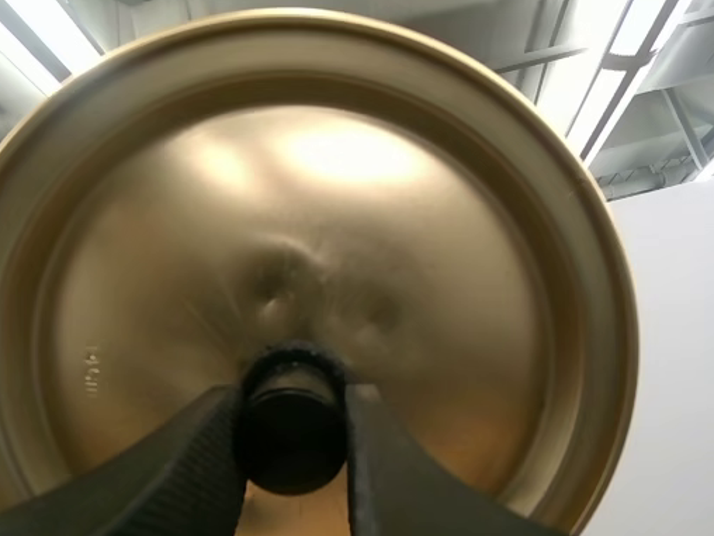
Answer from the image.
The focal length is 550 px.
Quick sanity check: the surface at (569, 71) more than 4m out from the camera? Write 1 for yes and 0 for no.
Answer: 0
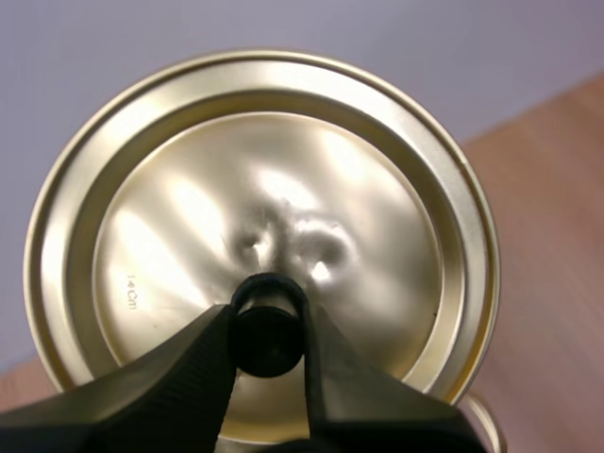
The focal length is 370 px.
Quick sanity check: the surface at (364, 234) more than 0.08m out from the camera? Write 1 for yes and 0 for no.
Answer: 1
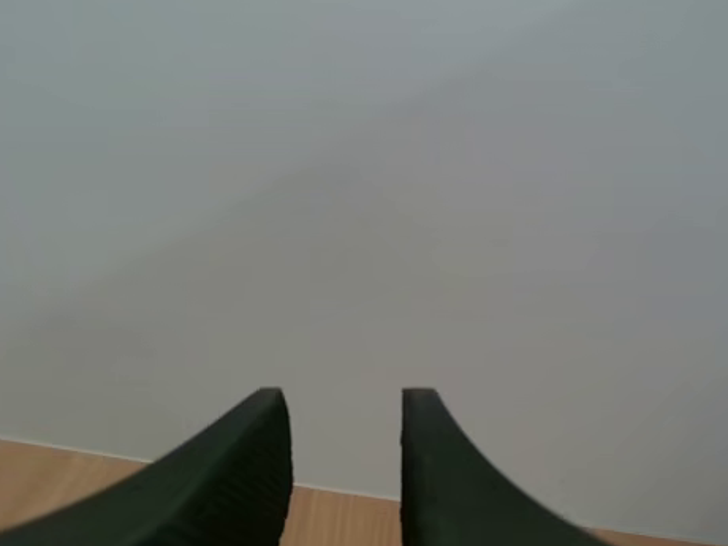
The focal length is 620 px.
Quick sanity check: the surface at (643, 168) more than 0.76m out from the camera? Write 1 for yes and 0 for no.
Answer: 0
